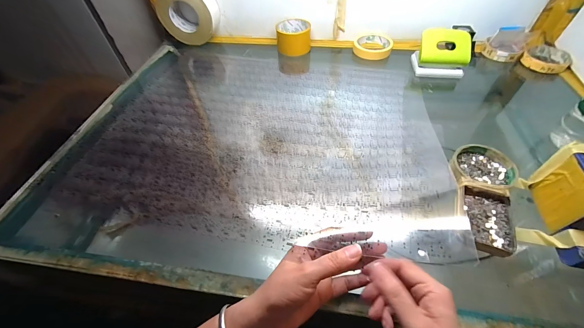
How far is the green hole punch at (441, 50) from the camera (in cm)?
54.7
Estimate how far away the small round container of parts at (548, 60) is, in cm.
57.2
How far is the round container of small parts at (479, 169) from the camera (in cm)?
37.7
